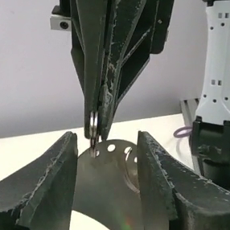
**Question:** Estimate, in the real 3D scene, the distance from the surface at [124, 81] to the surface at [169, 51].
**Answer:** They're about 62.7 cm apart.

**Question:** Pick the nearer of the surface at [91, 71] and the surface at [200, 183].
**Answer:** The surface at [200, 183] is in front.

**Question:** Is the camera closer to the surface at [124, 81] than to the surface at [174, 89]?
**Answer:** yes

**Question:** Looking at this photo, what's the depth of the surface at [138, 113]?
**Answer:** 89.9 cm or so.

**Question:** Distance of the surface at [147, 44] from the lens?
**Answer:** About 20.1 cm from the camera.

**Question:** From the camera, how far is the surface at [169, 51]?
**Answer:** 78.7 cm, roughly.

